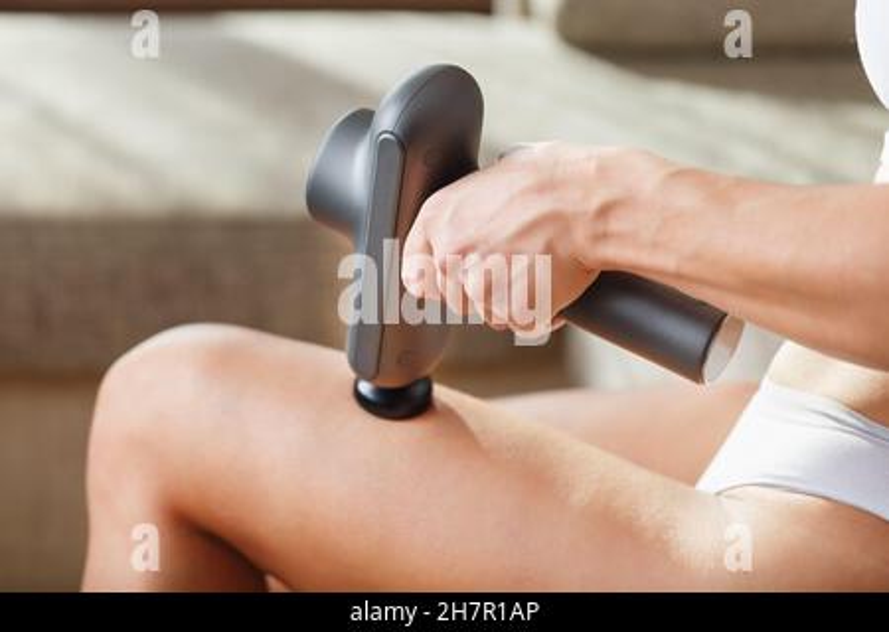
Query: Teleop here, how wide is the massage gun so I can set the jaws?
Result: 6.2 in
